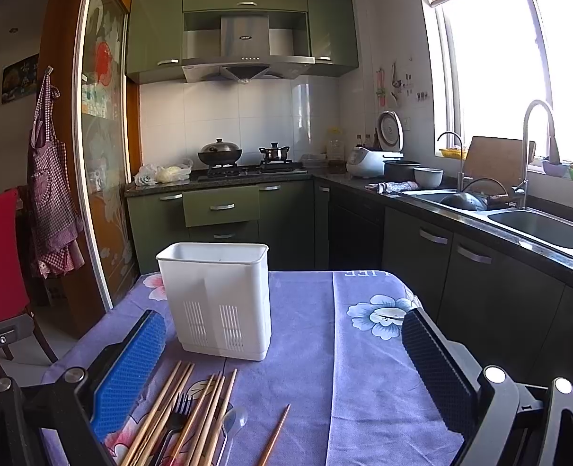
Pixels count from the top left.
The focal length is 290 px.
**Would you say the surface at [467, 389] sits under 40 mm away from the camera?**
No.

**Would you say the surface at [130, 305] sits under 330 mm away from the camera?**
No.

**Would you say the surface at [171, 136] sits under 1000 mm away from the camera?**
No.

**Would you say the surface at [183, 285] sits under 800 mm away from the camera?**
Yes.

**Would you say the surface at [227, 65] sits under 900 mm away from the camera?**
No.

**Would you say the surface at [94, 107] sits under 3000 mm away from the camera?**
Yes.

